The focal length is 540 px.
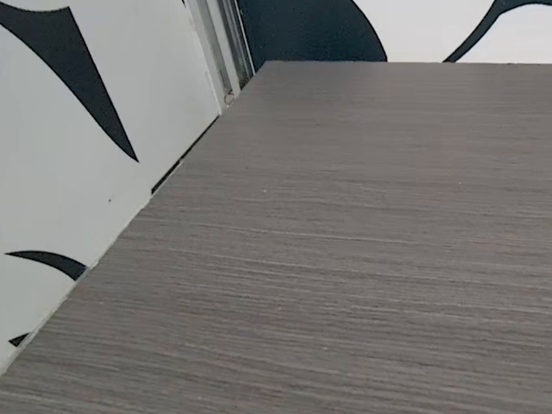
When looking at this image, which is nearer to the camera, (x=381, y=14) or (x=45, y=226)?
(x=45, y=226)

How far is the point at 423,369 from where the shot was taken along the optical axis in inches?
8.96

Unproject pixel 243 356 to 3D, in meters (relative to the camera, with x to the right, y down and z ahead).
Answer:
(-0.014, 0.069, 0.264)

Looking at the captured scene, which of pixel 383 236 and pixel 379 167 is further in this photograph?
pixel 379 167

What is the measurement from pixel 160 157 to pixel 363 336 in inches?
12.28

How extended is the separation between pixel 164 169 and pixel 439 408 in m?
0.366

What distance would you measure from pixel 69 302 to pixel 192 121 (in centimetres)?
26.2

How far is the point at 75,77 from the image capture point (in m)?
0.436

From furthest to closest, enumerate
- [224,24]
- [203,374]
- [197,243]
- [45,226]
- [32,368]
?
[224,24], [45,226], [197,243], [32,368], [203,374]

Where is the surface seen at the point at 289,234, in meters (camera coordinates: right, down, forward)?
(0.011, 0.016, 0.331)

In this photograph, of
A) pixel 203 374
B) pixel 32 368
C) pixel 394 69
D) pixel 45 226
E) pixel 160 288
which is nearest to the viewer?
pixel 203 374

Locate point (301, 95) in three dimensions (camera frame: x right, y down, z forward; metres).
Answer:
(0.027, -0.086, 0.472)

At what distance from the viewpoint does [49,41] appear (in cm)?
41.6

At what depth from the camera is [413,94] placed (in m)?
0.433

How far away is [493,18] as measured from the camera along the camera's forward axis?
45.9 centimetres

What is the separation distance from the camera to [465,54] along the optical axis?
0.482m

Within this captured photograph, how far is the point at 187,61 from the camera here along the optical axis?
54.7 cm

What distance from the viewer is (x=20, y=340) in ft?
1.300

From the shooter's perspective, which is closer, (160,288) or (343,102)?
(160,288)

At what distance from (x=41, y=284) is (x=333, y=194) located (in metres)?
0.214

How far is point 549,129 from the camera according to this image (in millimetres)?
353

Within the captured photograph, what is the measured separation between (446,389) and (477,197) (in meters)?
0.138

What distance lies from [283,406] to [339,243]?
0.351ft
